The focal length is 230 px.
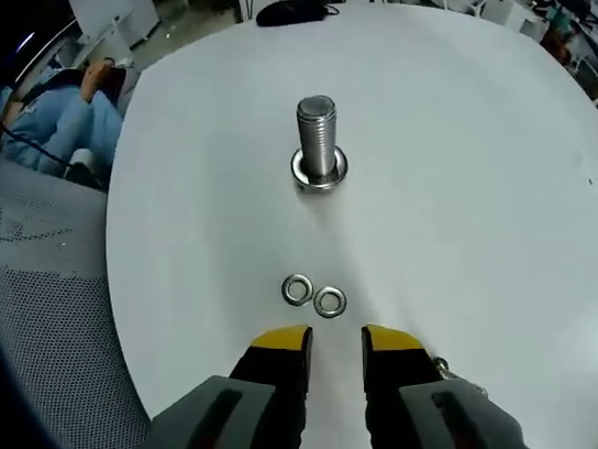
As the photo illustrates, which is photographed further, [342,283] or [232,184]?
[232,184]

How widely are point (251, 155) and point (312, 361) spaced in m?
0.152

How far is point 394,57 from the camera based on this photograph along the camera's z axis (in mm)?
205

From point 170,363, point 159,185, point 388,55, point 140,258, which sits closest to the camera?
point 170,363

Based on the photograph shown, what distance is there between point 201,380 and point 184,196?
5.47 inches

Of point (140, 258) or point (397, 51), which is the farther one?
point (397, 51)

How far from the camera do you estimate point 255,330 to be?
13.3 cm

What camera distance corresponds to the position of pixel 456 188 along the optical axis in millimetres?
145

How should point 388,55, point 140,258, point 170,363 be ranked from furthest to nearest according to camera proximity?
point 388,55
point 140,258
point 170,363

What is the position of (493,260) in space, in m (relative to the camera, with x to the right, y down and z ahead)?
(0.139, 0.027, 0.124)

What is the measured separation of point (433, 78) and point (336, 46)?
0.122m

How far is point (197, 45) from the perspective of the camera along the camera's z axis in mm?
277

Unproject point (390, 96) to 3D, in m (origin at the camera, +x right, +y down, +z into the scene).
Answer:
(0.083, -0.122, 0.182)

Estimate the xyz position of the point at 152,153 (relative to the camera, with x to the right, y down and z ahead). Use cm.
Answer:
(-15.3, -7.1, 19.6)

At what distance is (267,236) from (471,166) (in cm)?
17.1

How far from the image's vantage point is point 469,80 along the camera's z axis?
0.186m

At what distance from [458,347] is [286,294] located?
12.0 centimetres

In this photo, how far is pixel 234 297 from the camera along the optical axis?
0.141m

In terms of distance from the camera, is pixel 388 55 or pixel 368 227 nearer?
pixel 368 227

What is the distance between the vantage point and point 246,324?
13.5 centimetres

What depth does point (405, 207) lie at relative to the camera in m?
0.146

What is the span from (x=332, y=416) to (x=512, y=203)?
21.6cm

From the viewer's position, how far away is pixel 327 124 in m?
0.103
